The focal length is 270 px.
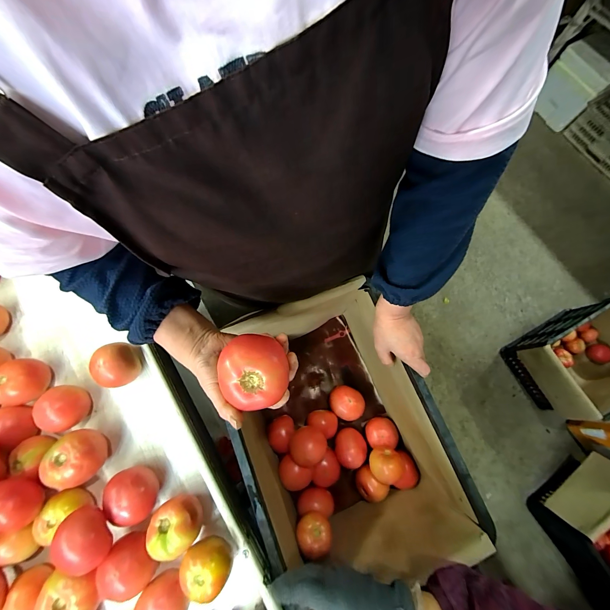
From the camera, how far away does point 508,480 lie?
1153mm

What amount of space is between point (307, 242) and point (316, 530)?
0.55 m

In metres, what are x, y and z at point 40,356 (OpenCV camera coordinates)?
(-0.546, 0.106, 0.550)

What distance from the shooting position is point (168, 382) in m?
0.52

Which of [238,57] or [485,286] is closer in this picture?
[238,57]

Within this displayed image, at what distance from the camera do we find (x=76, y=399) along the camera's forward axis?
0.49m

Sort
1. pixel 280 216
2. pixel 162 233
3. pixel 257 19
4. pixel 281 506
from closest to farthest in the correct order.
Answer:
1. pixel 257 19
2. pixel 162 233
3. pixel 280 216
4. pixel 281 506

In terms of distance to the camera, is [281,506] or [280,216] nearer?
[280,216]

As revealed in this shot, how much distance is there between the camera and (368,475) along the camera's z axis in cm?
58.7

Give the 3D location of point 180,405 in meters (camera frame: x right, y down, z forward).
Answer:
(-0.242, 0.195, 0.519)

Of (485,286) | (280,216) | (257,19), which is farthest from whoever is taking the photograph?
(485,286)

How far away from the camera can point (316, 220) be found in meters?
0.25

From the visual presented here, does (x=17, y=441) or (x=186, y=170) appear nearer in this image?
(x=186, y=170)

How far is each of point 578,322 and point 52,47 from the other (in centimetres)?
163.1

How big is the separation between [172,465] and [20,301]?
481 millimetres

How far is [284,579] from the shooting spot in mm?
319

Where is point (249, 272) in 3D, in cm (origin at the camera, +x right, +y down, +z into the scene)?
(-6.1, -3.6, 29.1)

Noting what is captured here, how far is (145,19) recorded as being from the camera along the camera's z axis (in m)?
0.13

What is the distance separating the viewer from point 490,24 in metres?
0.17

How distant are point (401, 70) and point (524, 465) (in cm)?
160.0

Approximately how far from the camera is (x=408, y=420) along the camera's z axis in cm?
56.3

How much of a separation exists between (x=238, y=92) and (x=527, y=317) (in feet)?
5.45

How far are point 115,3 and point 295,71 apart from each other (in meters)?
0.09
